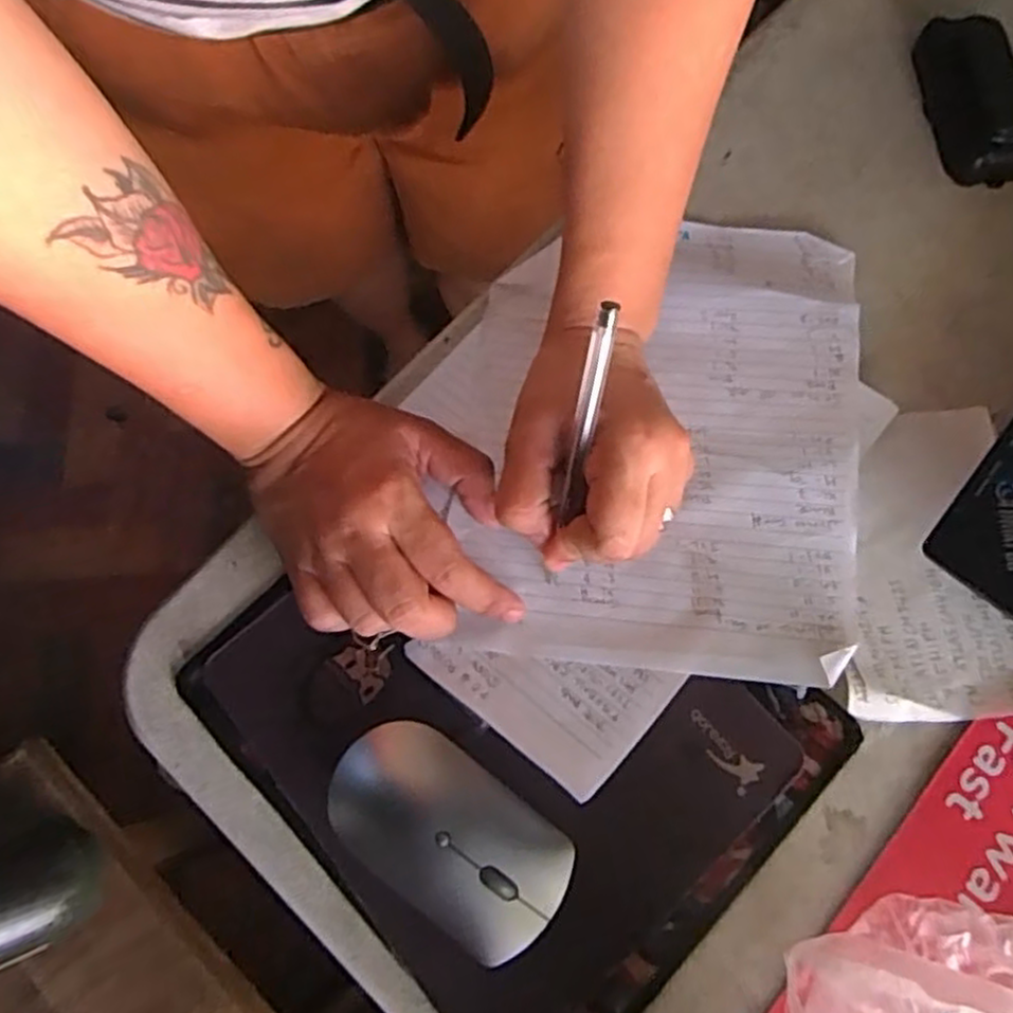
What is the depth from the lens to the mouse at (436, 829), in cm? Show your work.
Edges: (344, 752), (550, 923)
Actual size across the view: about 11.0 cm
Size in the image = sqrt((550 - 344)^2 + (923 - 752)^2) = 268 px
Focal length: about 760 px
Distance = focal length * actual size / size in the image = 760 * 11.0 / 268 = 31.2 cm
